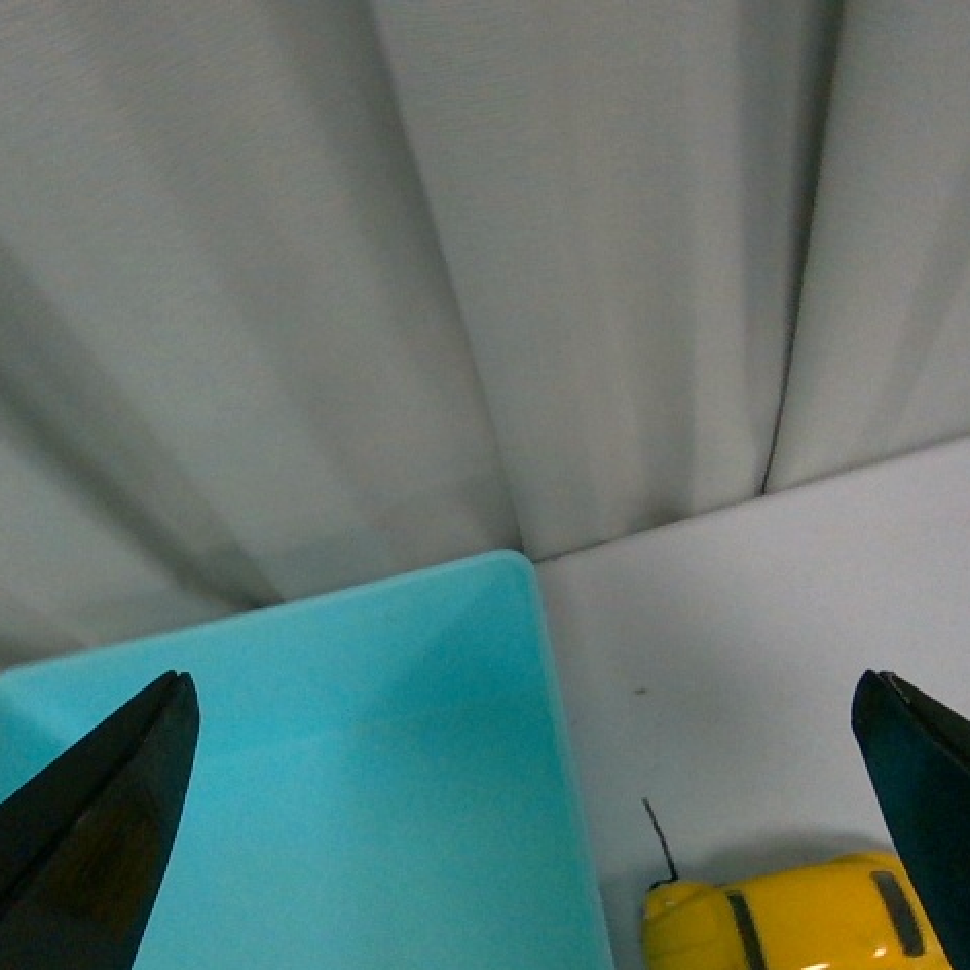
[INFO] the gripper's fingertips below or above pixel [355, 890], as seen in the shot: Above.
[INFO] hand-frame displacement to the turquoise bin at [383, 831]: Left by 3.3 cm / down by 23.9 cm / forward by 16.6 cm.
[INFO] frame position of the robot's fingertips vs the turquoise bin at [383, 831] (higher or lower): Higher.
